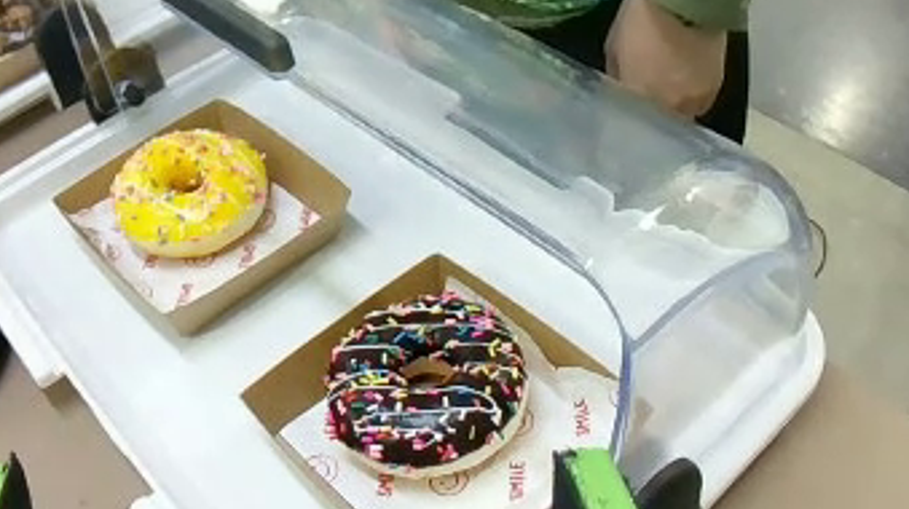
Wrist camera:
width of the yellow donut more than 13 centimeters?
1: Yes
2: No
2

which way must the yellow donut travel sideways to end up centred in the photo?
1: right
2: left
1

